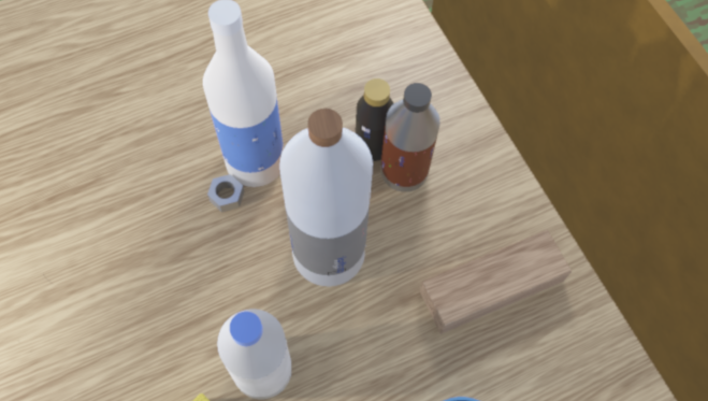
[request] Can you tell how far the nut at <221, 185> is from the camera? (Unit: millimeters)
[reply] Around 964 mm.
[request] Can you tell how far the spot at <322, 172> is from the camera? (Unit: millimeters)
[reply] Around 688 mm.
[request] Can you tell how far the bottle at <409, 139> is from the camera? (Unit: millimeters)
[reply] Around 858 mm.
